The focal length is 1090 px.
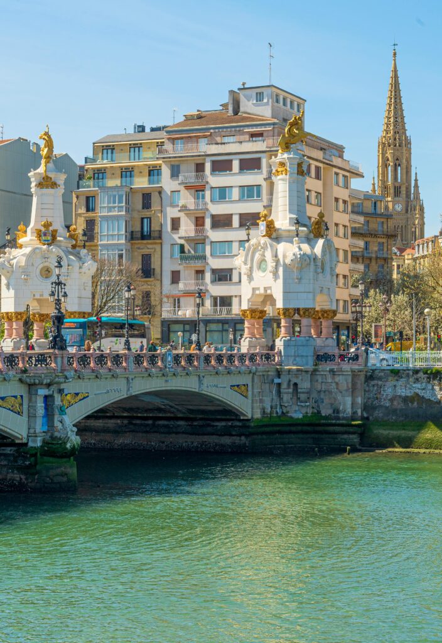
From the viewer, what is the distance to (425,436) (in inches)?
2247

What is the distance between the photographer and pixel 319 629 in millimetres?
27641

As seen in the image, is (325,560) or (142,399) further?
(142,399)

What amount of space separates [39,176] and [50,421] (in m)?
17.9

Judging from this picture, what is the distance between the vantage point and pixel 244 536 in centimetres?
3722

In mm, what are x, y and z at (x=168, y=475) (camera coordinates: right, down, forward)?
(-2382, 7002, 49531)

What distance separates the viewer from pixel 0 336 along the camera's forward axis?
68.8 m

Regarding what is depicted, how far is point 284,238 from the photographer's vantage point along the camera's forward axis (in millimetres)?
59125

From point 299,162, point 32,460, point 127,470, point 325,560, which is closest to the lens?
point 325,560

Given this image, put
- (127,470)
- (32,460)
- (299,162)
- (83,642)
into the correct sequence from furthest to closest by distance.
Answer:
(299,162) → (127,470) → (32,460) → (83,642)

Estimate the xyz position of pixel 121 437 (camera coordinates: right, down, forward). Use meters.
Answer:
(-5.42, 6.34, 59.38)

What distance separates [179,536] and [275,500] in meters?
7.08

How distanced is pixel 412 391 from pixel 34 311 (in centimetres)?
2053

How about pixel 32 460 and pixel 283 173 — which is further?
pixel 283 173

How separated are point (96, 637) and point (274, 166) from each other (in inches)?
1612

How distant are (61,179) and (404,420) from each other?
22113 mm

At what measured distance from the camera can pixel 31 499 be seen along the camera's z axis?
135 feet

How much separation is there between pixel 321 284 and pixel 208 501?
19.9m

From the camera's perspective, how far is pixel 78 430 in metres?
60.2

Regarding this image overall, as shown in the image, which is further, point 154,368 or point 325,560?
point 154,368

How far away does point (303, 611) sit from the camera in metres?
29.0

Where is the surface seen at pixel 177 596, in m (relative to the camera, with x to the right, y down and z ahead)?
(-1.21, 7.60, 30.16)

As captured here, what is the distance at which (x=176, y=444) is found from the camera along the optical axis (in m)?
58.3
